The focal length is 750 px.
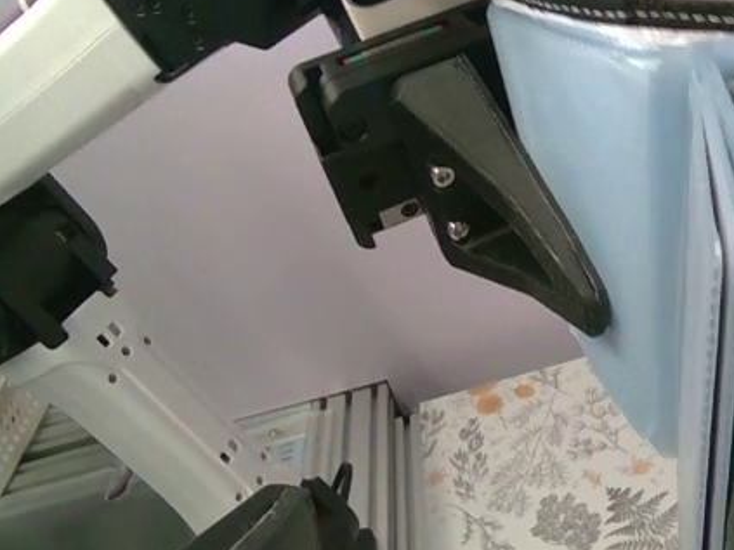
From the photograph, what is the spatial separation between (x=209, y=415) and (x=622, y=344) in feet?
1.254

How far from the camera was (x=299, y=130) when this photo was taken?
2.353 feet

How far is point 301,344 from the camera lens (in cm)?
84.5

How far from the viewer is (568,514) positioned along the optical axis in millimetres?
626

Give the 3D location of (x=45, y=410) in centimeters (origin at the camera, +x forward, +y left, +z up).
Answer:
(105.0, 39.9, -17.2)

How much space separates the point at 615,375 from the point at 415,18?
0.359 ft

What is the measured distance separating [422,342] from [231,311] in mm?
204

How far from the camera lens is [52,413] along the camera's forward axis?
1.041 meters

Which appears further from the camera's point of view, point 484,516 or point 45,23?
point 484,516

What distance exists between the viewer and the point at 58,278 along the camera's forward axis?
45.5 centimetres

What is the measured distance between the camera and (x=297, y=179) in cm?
74.4

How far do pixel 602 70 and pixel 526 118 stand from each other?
41 millimetres

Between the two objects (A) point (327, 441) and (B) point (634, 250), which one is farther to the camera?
(A) point (327, 441)

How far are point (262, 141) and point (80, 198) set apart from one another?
184 mm

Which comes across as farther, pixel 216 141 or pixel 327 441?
pixel 327 441

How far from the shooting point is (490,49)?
0.195 meters

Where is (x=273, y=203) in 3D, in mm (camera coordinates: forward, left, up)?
(758, 87, 70)

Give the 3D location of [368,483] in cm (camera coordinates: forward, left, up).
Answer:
(73.7, -0.5, -20.1)

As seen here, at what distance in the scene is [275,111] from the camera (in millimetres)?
710

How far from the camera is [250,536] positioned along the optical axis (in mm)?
77

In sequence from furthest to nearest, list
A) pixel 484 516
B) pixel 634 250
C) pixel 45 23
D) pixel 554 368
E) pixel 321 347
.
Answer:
pixel 321 347
pixel 554 368
pixel 484 516
pixel 45 23
pixel 634 250

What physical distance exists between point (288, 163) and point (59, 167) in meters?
0.208

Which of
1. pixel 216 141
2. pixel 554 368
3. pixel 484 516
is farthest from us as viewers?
pixel 554 368
